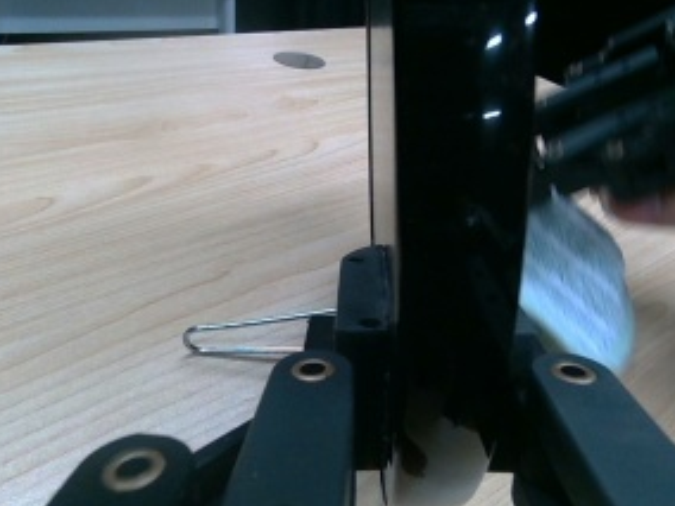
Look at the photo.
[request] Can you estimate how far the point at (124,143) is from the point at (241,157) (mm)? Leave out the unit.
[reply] 70
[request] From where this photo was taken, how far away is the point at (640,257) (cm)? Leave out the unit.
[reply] 30
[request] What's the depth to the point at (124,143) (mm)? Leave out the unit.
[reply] 322
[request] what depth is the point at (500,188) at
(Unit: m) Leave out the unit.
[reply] 0.06
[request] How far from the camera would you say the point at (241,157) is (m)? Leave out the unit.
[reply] 0.33
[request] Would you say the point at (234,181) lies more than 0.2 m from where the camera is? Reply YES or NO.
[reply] YES
